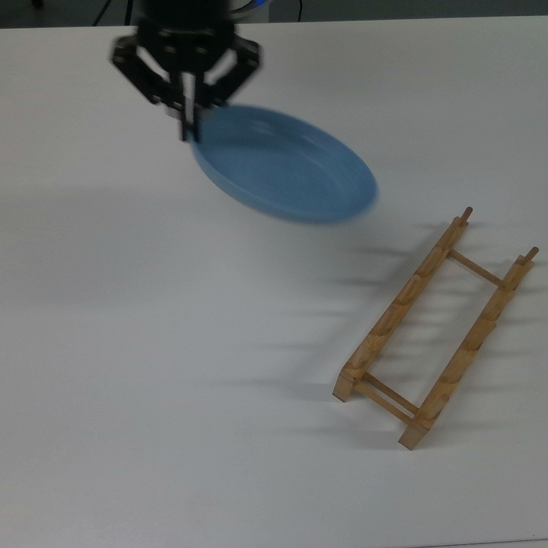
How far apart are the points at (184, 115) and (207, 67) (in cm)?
5.9
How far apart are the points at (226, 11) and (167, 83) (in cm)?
8.3
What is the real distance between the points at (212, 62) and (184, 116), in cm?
6.2
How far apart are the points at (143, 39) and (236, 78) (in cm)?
8.3
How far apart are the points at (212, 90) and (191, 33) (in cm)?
6.0
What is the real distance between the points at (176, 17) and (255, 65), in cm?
8.5
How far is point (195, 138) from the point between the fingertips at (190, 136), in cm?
1.4
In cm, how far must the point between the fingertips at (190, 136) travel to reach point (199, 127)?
2.1
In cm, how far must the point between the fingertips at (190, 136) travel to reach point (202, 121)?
2.6
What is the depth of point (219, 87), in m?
0.60
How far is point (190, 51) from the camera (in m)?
0.56
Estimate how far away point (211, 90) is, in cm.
60.1
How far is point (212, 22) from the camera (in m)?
0.52
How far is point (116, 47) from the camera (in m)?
0.56
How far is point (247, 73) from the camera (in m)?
0.58
